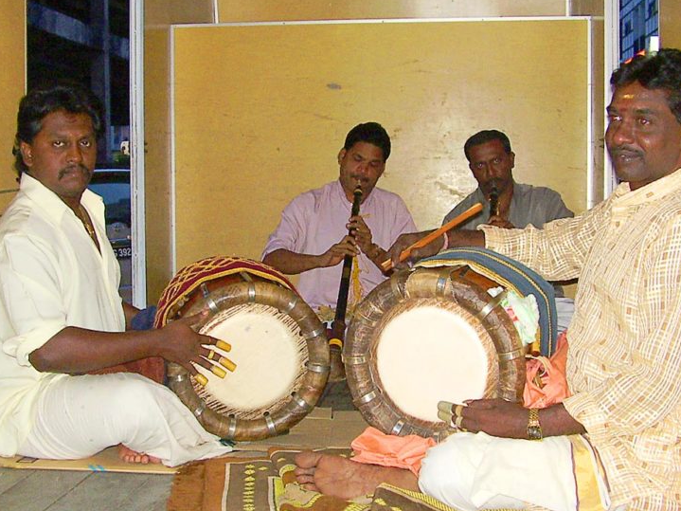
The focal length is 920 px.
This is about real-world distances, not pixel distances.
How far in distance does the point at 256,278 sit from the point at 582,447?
4.51ft

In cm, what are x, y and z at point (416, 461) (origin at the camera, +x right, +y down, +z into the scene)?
(25, 67, 297)

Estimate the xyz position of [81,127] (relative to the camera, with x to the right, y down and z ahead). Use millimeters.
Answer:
(-939, -464, 3343)

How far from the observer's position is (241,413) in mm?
3426

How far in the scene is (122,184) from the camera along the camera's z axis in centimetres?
544

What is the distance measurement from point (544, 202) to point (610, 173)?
65 cm

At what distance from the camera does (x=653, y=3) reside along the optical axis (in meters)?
4.31

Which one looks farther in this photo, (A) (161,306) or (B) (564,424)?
(A) (161,306)

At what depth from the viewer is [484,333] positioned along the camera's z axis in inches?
118

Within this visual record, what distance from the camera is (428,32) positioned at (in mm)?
6024

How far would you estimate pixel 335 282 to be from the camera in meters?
5.05

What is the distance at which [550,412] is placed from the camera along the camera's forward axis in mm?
2551

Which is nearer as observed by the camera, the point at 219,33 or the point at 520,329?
the point at 520,329

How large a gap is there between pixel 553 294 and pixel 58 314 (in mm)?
1692

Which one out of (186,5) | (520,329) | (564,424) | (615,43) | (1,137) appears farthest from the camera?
(186,5)

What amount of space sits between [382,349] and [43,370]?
1.16 metres

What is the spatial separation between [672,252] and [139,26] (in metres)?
3.98

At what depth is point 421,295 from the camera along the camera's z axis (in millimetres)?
3025

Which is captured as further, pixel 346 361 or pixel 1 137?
pixel 1 137

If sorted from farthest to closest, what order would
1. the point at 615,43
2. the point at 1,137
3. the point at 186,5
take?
the point at 186,5, the point at 615,43, the point at 1,137

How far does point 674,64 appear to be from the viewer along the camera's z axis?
101 inches

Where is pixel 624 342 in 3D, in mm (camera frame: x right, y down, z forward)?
(797, 244, 2559)

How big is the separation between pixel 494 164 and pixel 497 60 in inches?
50.0
